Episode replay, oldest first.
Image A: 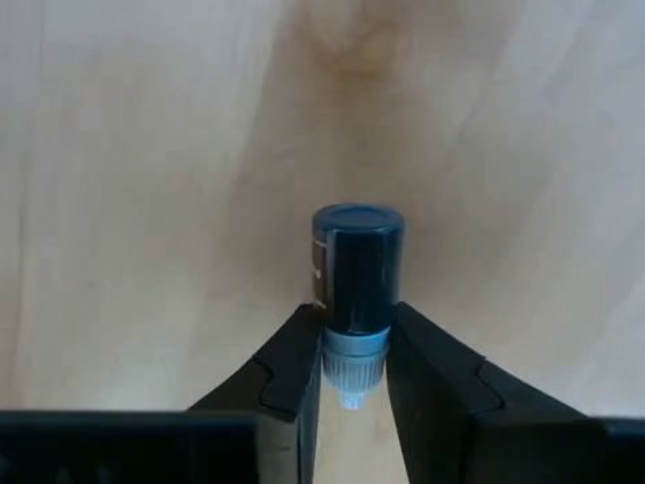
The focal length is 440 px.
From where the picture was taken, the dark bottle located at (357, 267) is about 8.4 cm away.
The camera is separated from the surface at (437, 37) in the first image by 9.6 cm.
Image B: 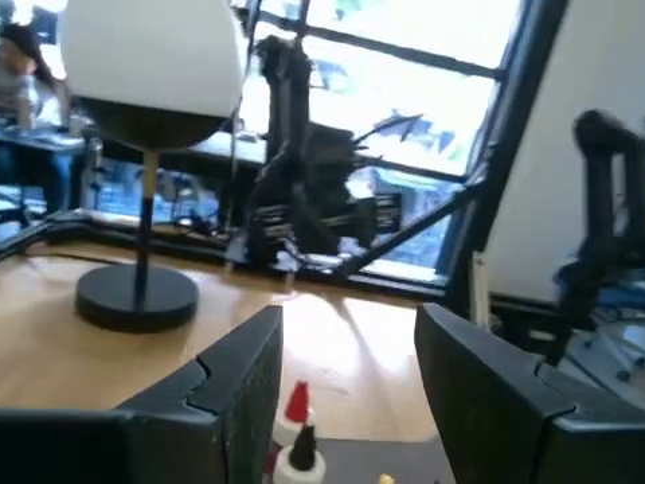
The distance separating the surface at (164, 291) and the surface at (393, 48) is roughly 321.4 cm.
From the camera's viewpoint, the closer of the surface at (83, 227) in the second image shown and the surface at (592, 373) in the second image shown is the surface at (83, 227) in the second image shown.
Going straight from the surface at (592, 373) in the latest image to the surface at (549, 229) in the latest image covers 98.9 cm.
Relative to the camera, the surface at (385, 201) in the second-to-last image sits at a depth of 10.7 cm.
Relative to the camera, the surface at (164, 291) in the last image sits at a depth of 56.8 cm.
